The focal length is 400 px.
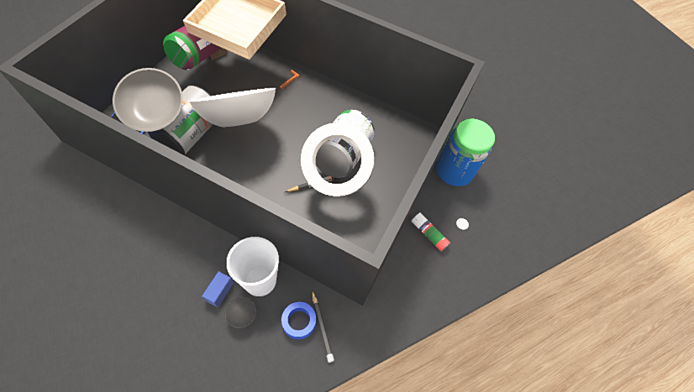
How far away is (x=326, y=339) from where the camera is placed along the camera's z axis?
0.578 metres

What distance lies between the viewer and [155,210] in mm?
665

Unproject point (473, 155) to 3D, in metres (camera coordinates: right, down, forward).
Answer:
(0.204, -0.065, 0.649)

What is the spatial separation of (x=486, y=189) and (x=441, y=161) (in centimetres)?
10.1

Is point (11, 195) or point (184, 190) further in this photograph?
point (11, 195)

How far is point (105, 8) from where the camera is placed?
0.662 m

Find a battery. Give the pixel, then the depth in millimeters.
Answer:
(430, 232), 661 millimeters

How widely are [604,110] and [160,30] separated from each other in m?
0.924

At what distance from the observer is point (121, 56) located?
73.2cm

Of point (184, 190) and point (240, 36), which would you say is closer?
point (184, 190)

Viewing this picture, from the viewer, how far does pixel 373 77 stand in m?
0.777

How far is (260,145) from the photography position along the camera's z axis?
74.0 cm

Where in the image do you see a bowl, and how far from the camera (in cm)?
(147,100), 66.1 cm

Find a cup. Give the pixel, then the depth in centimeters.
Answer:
[254,265], 61.8 centimeters

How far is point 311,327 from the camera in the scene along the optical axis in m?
0.574

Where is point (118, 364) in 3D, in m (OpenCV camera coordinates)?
(-0.309, 0.229, 0.550)

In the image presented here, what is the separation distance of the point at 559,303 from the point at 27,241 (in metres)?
1.612

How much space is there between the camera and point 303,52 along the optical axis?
816 mm

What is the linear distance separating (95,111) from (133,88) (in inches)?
4.93

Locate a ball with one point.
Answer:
[240,312]

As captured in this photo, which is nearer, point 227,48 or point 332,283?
point 332,283
